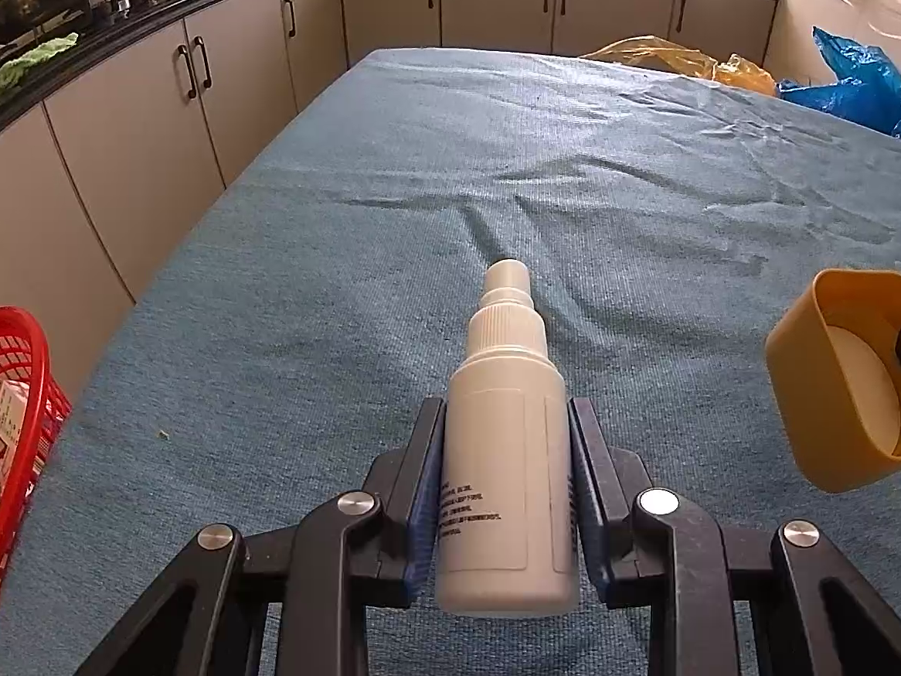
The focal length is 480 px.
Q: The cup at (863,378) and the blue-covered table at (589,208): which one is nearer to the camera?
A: The cup
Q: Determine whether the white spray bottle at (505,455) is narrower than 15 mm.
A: Nope
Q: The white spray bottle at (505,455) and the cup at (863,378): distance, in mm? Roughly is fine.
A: 123 mm
